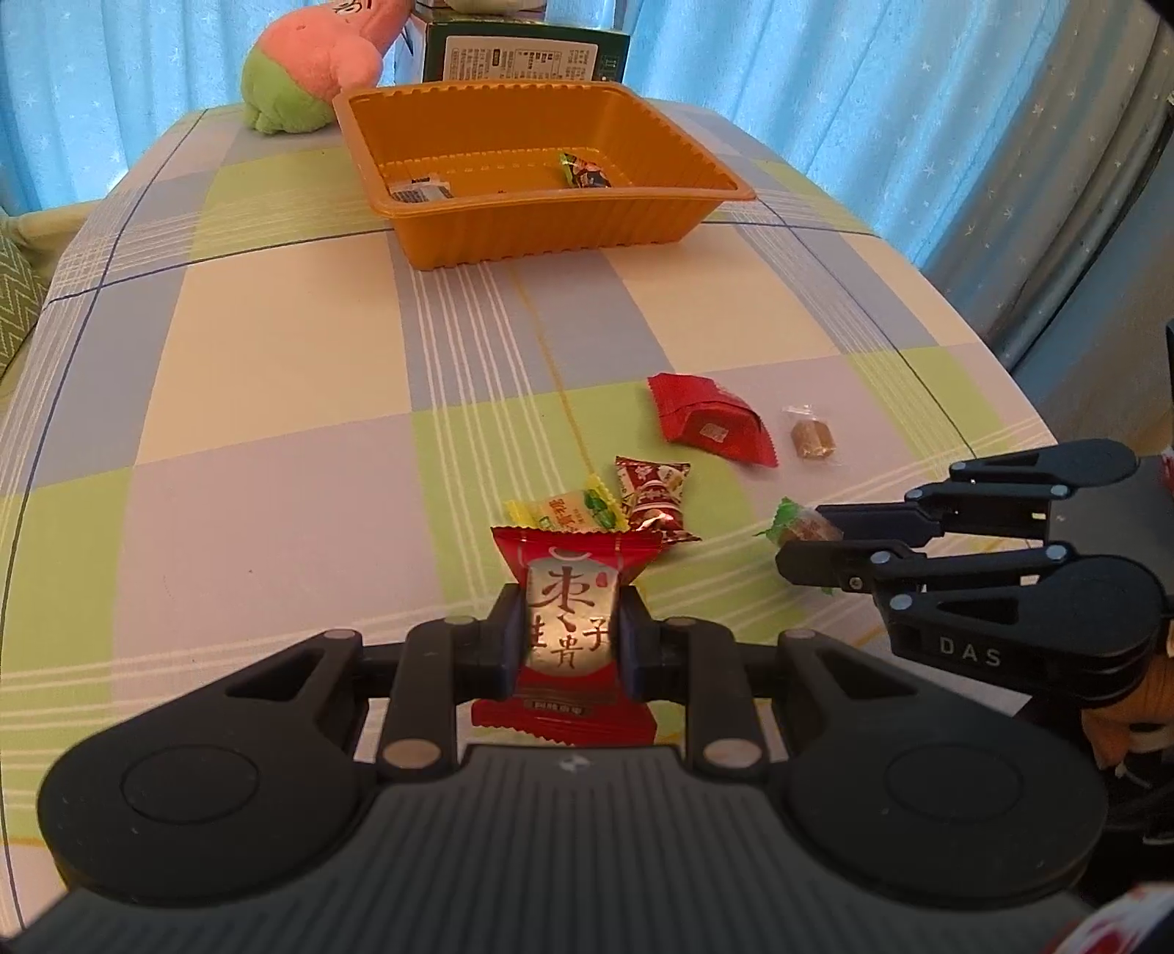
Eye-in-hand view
**What's the physical length of the larger red packet at (698, 412)?
a. 1.6 cm
b. 6.0 cm
c. 3.1 cm**
b.

**The larger red packet at (698, 412) and the orange ribbed plastic tray: which is further from the camera?
a. the orange ribbed plastic tray
b. the larger red packet**
a.

**teleop here, will the larger red packet at (698, 412) fit between the pads at 1.6 cm open?
a. No
b. Yes**
a.

